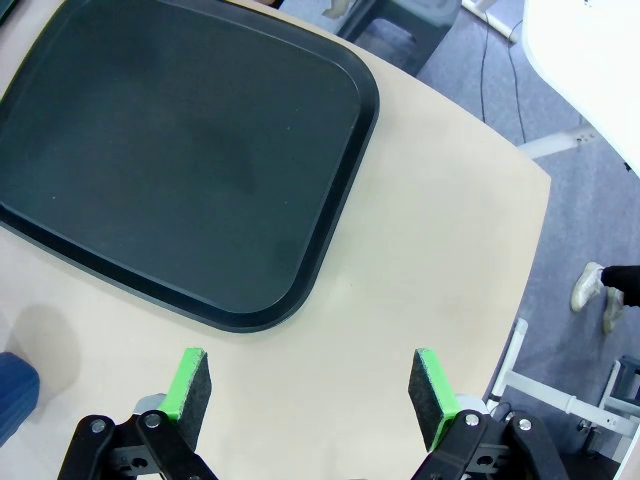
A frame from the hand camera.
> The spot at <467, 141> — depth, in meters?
0.346 meters
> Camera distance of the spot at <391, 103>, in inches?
12.8 inches
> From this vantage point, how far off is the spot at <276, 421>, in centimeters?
29.8 centimeters
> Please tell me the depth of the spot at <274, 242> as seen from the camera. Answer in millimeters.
296 millimeters
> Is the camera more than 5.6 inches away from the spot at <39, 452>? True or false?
true
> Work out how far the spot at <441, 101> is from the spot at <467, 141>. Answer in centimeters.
5.0 centimeters
